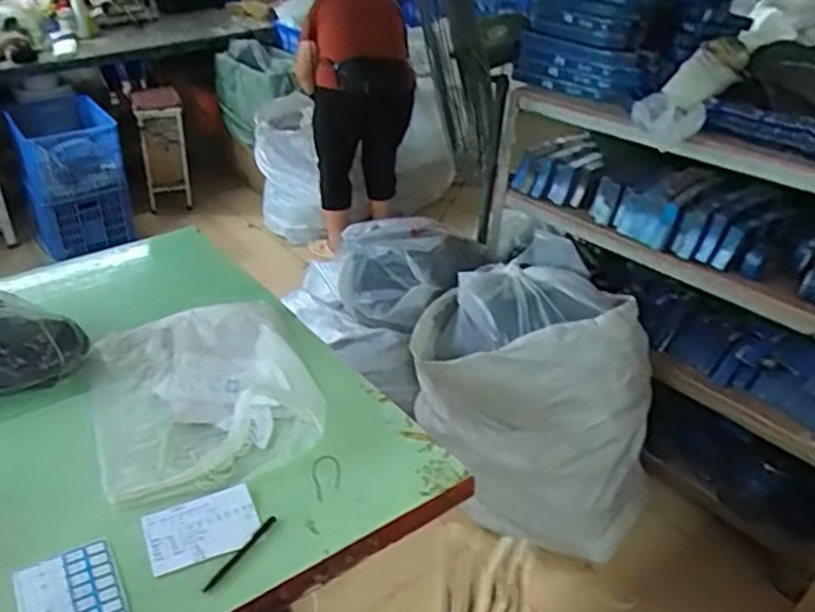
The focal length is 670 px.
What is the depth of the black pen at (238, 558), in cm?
91.0
